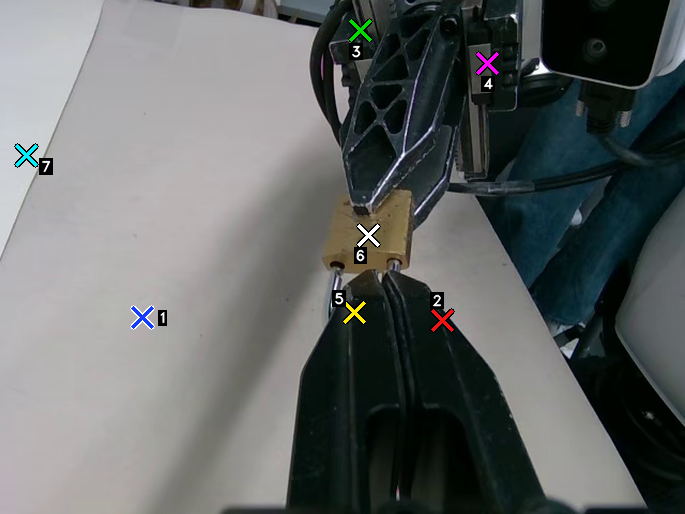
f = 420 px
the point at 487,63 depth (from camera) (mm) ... 137
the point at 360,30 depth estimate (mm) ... 154
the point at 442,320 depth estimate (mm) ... 74
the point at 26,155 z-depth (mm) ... 352
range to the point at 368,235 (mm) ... 111
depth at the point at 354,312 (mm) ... 76
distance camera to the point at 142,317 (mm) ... 276
